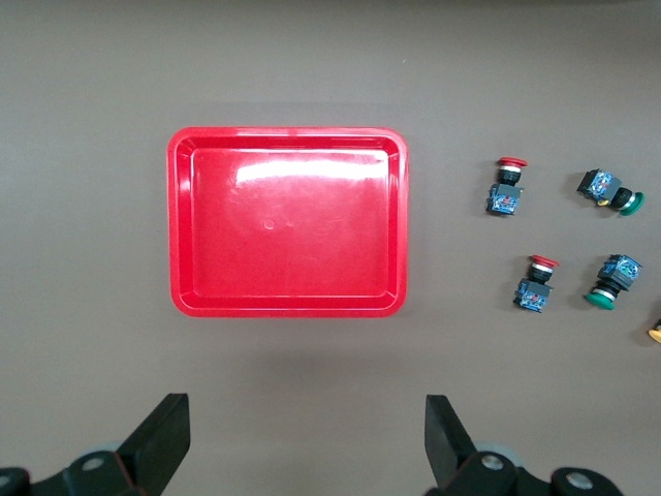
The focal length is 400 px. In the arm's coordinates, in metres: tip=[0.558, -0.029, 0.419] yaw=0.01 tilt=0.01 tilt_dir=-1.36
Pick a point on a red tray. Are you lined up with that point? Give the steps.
Red tray: at (287, 221)
Where the gripper would land: (326, 266)
Gap right in the image ≈ -0.054 m
Gap up in the image ≈ 0.067 m
Image right, in the arm's axes = (cos(yaw), sin(yaw)) = (cos(0.01), sin(0.01)) = (1.000, 0.010)
Image up, in the arm's axes = (-sin(yaw), cos(yaw)) = (-0.010, 1.000)
Move = gap right · image right + gap up · image up = -0.054 · (1.000, 0.010) + 0.067 · (-0.010, 1.000) = (-0.055, 0.066) m
New position = tip + move = (0.558, -0.029) + (-0.055, 0.066) = (0.503, 0.037) m
Distance to move = √((-0.055)² + 0.066²) = 0.086 m
Lined up (within 0.02 m)? 0.086 ≥ 0.02, so no
